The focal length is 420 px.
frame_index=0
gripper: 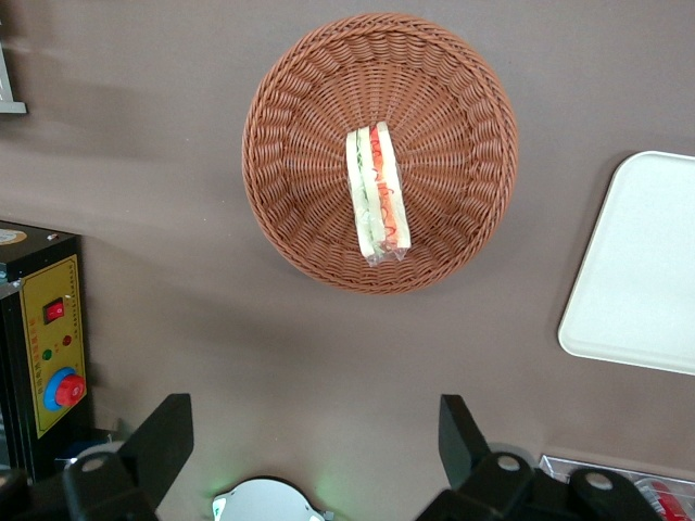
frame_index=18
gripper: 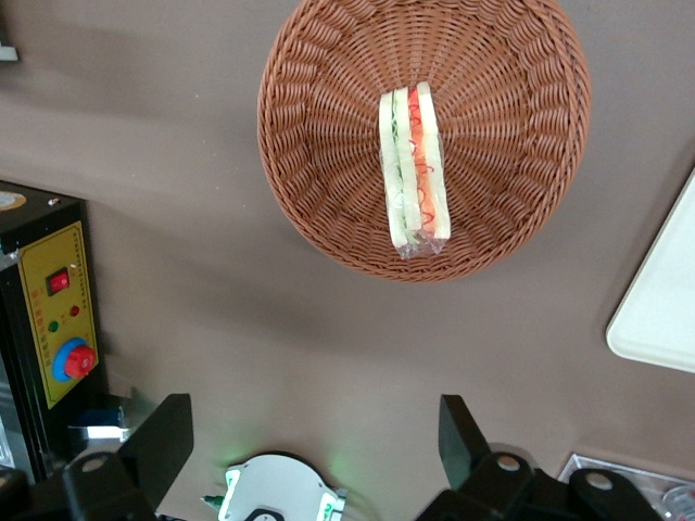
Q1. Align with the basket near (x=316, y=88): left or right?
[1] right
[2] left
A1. 2

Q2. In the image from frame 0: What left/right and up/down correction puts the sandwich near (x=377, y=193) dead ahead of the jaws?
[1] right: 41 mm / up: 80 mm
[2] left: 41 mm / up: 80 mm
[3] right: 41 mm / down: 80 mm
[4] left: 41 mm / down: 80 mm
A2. 1

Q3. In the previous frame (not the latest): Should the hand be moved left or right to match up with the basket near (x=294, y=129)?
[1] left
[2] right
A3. 1

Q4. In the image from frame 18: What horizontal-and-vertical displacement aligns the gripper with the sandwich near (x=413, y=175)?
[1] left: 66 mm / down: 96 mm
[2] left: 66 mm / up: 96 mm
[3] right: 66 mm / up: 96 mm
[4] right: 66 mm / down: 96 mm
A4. 3

